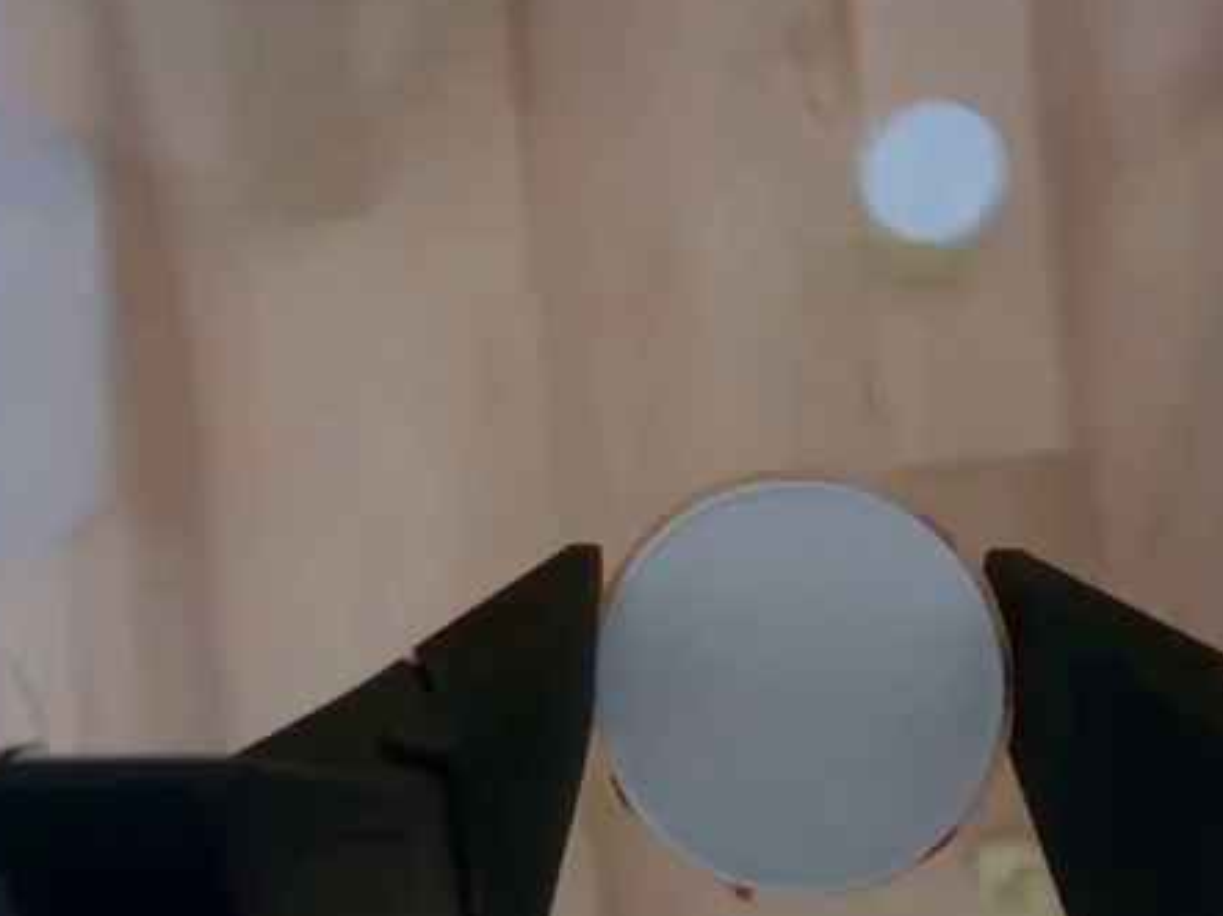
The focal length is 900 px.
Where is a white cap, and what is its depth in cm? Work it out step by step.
Pixel: (931, 172)
Endpoints: (894, 233), (976, 110)
Size in the image = √((976 - 894)² + (233 - 110)²) = 148 px
True size ≈ 2.6 cm
Distance = focal length · true size / size in the image = 900 · 2.6 / 148 = 15.8 cm
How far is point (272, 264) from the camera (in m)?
0.26
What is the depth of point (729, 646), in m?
0.10
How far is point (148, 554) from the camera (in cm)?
26.6
